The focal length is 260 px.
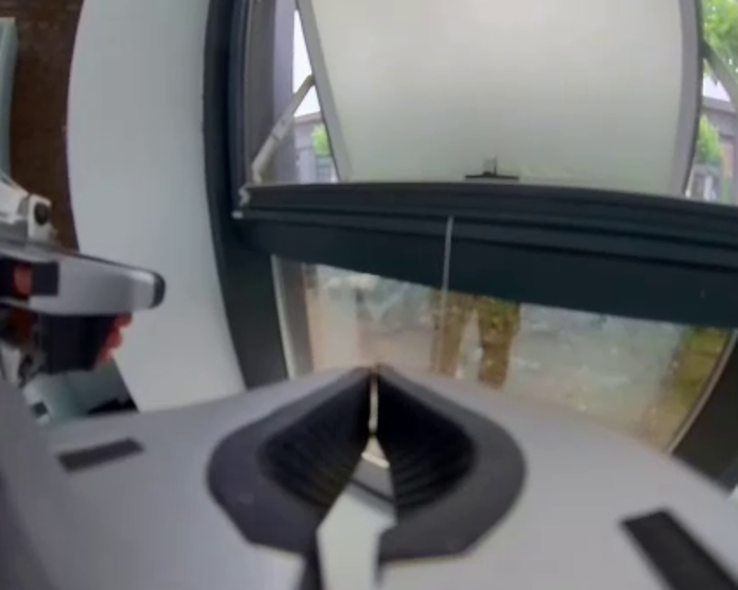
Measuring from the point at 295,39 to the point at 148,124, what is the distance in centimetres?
42.8

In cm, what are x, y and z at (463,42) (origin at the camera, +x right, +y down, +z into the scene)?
(18.6, -46.7, 33.8)

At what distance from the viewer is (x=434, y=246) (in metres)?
0.29

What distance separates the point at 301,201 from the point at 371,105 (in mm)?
359

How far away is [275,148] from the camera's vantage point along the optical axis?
1.629 ft

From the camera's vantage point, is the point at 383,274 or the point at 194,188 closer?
the point at 383,274

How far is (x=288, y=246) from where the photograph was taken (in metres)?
0.43

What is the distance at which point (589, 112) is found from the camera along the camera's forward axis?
0.32m

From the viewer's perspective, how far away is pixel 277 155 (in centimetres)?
52.9

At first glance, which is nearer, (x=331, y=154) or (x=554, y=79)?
(x=554, y=79)

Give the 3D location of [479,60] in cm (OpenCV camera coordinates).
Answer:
(21.6, -43.3, 35.0)

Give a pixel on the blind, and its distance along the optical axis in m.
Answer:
[496,11], 0.270 m

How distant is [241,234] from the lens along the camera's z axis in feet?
1.61

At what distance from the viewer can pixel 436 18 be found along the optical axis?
0.32 meters

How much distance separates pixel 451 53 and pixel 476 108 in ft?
0.41

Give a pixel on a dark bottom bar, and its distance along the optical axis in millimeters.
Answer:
[505,244], 248 millimeters

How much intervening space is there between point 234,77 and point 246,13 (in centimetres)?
14.1

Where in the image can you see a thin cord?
(446, 268)

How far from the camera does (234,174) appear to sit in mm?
425

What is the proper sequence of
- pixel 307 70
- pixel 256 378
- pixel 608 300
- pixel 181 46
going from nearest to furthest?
pixel 608 300 < pixel 181 46 < pixel 307 70 < pixel 256 378
